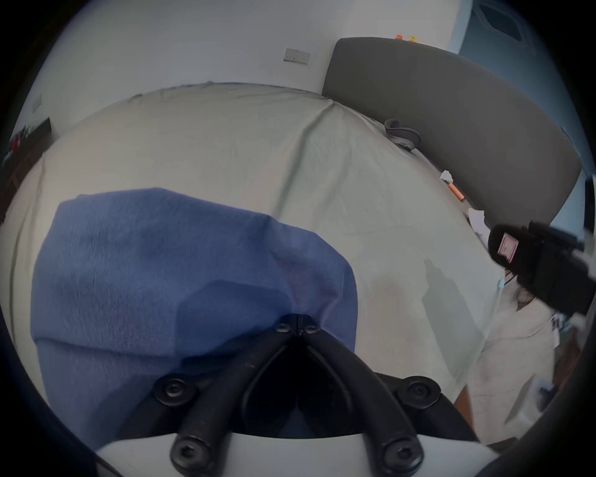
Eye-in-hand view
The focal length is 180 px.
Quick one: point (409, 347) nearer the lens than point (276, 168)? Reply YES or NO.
YES

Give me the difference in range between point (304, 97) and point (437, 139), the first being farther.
approx. 20.1 cm

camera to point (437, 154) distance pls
approx. 47.8 cm

